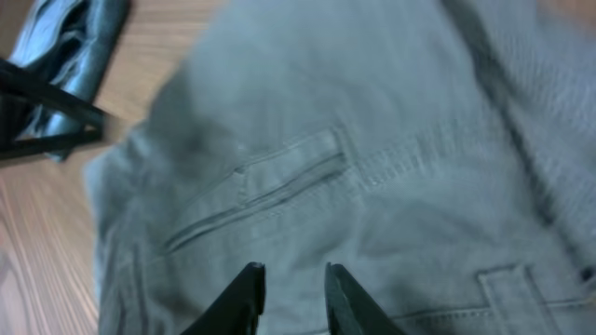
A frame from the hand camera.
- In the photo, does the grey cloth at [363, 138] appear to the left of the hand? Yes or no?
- No
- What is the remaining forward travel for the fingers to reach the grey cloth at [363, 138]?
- Around 0.075 metres forward.
